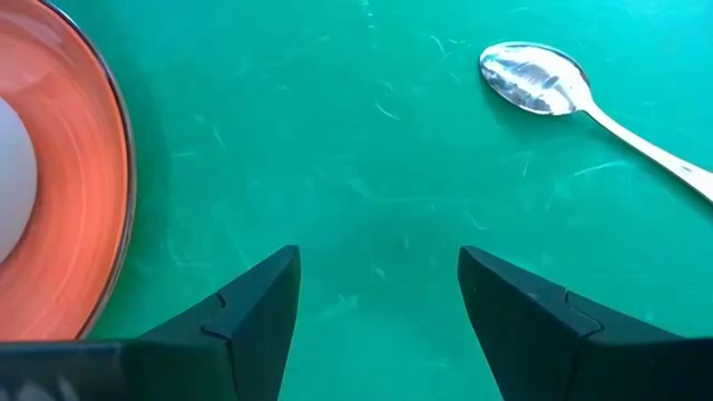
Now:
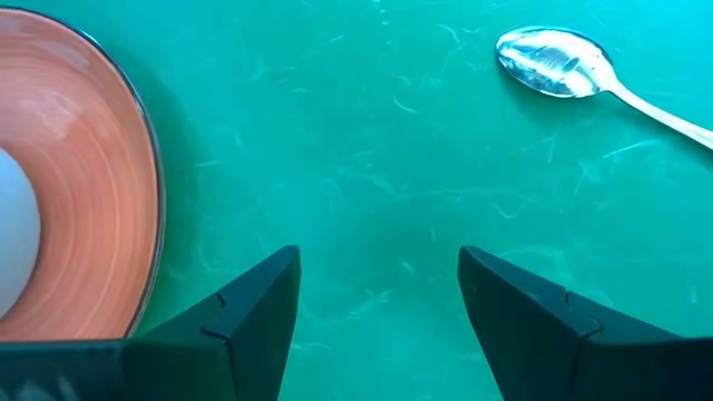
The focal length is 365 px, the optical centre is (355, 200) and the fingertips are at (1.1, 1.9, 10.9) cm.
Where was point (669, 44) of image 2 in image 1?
[642, 70]
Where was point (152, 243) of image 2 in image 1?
[118, 233]
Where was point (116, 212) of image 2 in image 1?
[82, 197]
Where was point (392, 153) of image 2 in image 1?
[372, 157]
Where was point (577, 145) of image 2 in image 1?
[551, 161]
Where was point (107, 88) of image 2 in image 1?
[77, 65]
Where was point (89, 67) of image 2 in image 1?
[60, 43]
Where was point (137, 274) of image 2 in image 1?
[101, 265]
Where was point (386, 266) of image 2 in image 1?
[359, 271]
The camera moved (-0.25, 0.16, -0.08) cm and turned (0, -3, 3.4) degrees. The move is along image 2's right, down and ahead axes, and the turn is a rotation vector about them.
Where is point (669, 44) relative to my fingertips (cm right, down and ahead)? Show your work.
Match in image 1: (642, 70)
Lens distortion: small
Corrected for the turn = (642, 70) rotated by (0, 3, -3.4) degrees = (666, 46)
Shift in x = 666 - 669 = -3 px, too small to triangulate
Depth ≈ 19.8 cm
Right of the camera ≈ 17.3 cm
Down from the camera ≈ -8.6 cm
From the fingertips = (right, down, depth) - fingertips = (17.3, -8.6, 19.8) - (1.1, 1.9, 10.9) = (16.2, -10.5, 8.9) cm
Between the fingers? no
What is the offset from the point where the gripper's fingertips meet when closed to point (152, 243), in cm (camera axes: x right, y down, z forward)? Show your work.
Match in image 1: (118, 233)
Lens distortion: small
Corrected for the turn = (118, 233) rotated by (0, 3, -3.4) degrees = (147, 245)
Shift in x = 147 - 152 = -5 px, too small to triangulate
Depth ≈ 21.1 cm
Right of the camera ≈ -11.9 cm
Down from the camera ≈ 2.5 cm
From the fingertips = (right, down, depth) - fingertips = (-11.9, 2.5, 21.1) - (1.1, 1.9, 10.9) = (-13.0, 0.6, 10.2) cm
Between the fingers? no
